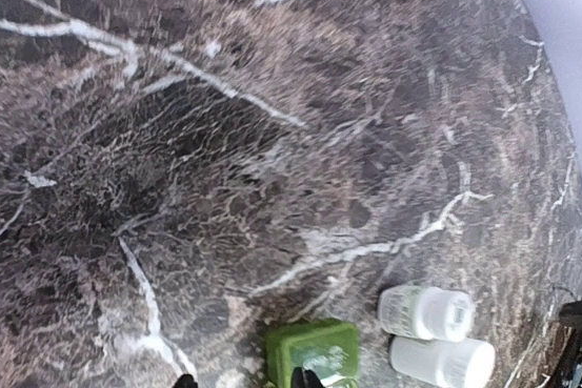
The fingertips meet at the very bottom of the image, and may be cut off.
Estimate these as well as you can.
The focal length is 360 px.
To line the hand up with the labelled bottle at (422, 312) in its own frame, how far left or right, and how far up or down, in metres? It's 0.090 metres to the right and 0.033 metres down.
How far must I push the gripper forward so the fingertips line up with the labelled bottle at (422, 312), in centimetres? I'd say 6.2 centimetres.
